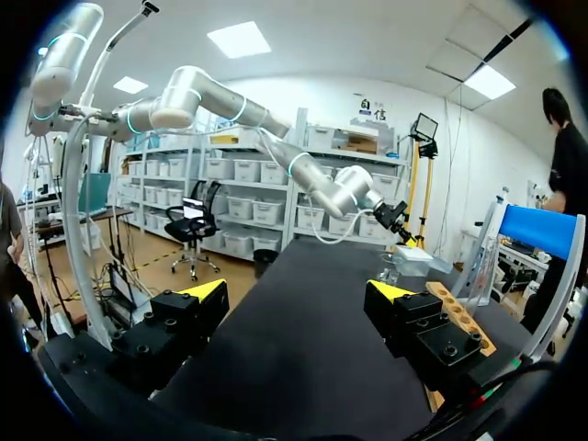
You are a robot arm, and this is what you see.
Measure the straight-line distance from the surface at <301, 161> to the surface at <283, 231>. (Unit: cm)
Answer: About 147.9 cm, straight-line.
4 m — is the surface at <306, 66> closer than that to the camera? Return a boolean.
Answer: True
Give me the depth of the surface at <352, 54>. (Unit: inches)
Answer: 64.5 in, roughly.
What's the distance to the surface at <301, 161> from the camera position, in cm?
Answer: About 62.0 cm from the camera.
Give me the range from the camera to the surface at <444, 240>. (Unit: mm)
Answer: Looks like 2108 mm.
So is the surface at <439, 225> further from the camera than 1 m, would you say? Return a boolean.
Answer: True
